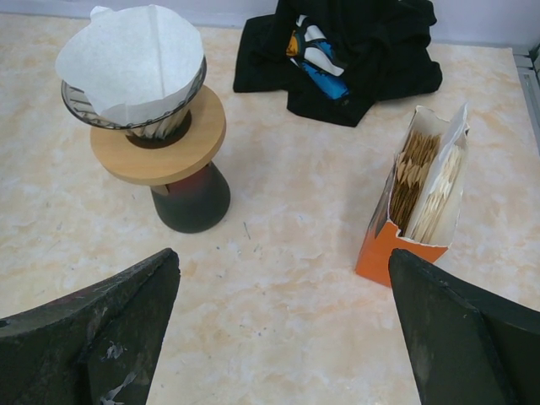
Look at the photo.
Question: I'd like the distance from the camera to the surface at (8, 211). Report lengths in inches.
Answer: 18.6 inches

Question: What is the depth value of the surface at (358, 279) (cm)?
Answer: 39.8 centimeters

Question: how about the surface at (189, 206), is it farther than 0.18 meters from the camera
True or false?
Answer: True

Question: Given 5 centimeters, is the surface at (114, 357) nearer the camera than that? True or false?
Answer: False

